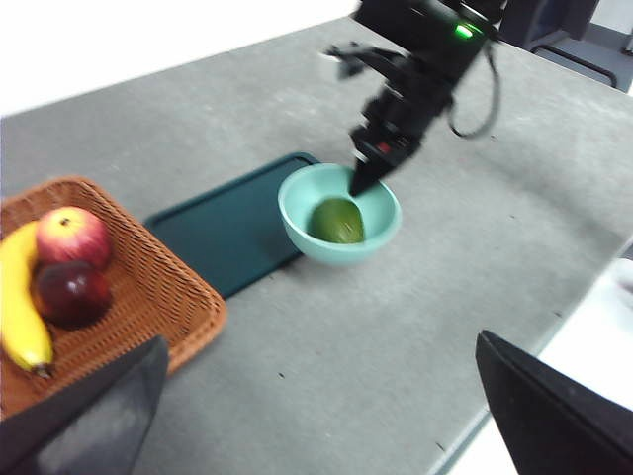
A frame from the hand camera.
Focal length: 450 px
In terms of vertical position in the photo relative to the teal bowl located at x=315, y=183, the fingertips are further down.
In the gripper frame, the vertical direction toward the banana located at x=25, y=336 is down.
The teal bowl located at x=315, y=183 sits 406 millimetres from the gripper's fingertips.
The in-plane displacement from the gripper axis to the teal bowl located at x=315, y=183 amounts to 11 millimetres to the left and 52 millimetres down.
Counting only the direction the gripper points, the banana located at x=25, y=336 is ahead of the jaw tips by 241 millimetres.
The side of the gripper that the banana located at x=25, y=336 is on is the left.
